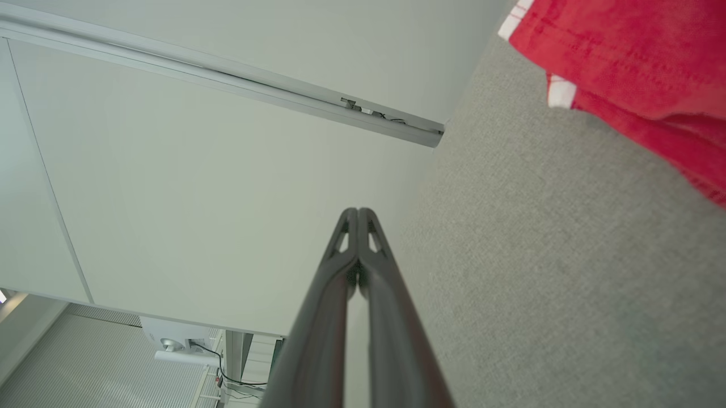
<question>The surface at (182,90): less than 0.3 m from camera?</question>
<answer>No</answer>
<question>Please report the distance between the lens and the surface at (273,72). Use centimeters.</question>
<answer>Around 62.3 cm.</answer>
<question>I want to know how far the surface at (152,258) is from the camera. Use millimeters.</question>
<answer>About 906 mm from the camera.</answer>
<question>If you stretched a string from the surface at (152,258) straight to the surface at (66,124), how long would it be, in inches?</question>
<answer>Around 17.9 in.</answer>
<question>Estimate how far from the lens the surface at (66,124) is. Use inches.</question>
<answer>Around 26.2 in.</answer>
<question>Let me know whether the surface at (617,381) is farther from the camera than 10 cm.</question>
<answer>Yes</answer>
